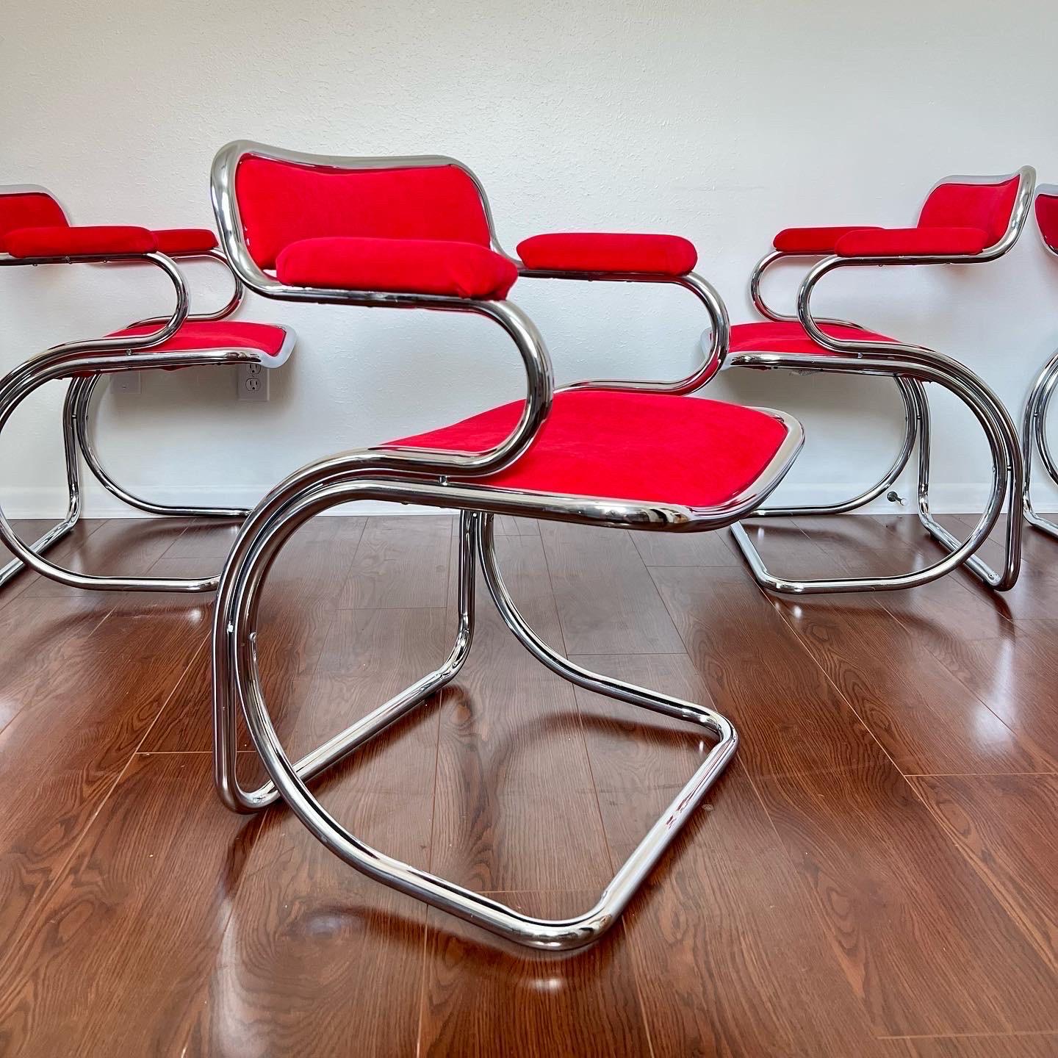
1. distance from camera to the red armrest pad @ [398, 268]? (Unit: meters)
Roughly 1.63 m.
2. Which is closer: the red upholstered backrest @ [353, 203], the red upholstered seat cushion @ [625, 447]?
The red upholstered seat cushion.
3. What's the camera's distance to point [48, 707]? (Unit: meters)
Roughly 2.33 m.
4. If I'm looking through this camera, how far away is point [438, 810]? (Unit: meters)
Roughly 2.03 m.
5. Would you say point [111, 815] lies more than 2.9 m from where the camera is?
No.
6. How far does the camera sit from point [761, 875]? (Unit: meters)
Roughly 1.89 m.
